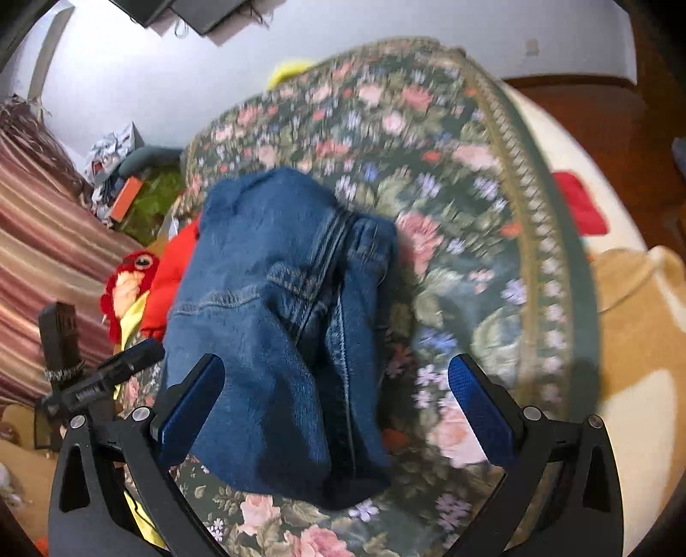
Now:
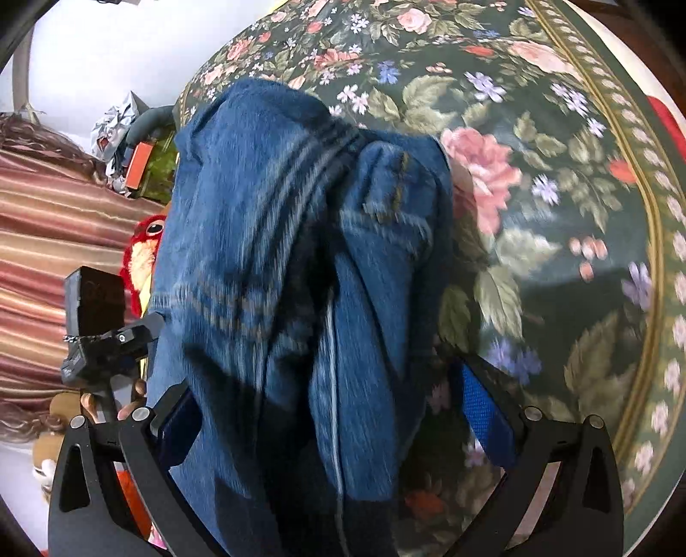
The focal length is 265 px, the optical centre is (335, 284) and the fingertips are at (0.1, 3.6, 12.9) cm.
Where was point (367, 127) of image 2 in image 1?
[353, 208]
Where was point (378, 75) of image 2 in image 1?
[364, 172]
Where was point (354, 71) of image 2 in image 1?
[348, 166]
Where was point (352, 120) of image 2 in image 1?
[345, 202]
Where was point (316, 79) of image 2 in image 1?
[321, 167]
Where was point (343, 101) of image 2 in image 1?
[340, 188]
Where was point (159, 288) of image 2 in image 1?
[185, 299]
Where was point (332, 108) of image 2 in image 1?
[335, 194]
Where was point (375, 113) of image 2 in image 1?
[359, 199]
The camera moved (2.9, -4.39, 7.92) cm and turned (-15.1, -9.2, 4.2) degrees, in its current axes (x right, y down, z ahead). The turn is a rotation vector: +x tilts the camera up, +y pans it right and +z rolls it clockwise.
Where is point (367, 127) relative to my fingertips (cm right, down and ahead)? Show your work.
Same point in image 1: (353, 208)
Lens distortion: too large to triangulate
Estimated depth ~ 13.4 cm
Right of the camera ~ 1.9 cm
Down from the camera ~ -9.2 cm
Offset = (right, down, depth) - fingertips = (1.9, -9.2, 13.4) - (0.1, 3.6, 12.9) = (1.8, -12.8, 0.5) cm
Between the fingers? no
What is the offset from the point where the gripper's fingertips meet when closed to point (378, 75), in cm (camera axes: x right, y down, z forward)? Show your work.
Same point in image 1: (364, 172)
Lens distortion: too large to triangulate
Estimated depth ~ 13.3 cm
Right of the camera ~ 2.8 cm
Down from the camera ~ -13.8 cm
Offset = (right, down, depth) - fingertips = (2.8, -13.8, 13.3) - (0.1, 3.6, 12.9) = (2.7, -17.4, 0.4) cm
Between the fingers? no
